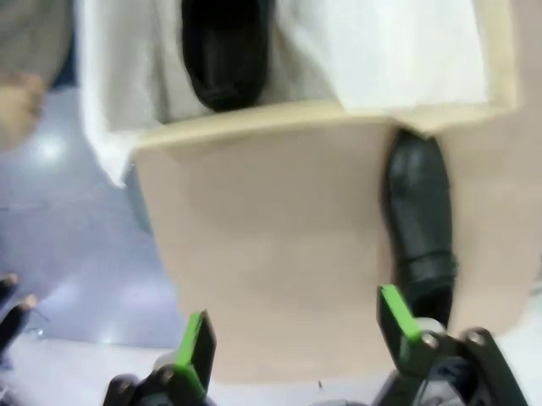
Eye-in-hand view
Which is the more faraway one, the box located at (296, 116) or the boxed shoe located at (223, 51)?
1. the box
2. the boxed shoe
-> 2
What distance is the loose shoe located at (419, 211) from the camera at?
1. 29.5 centimetres
2. 17.3 centimetres
-> 1
How far does point (299, 148) lie from the point of view of this shot?
1. 32.0 centimetres
2. 9.4 centimetres
3. 5.1 centimetres
4. 17.4 centimetres
-> 1
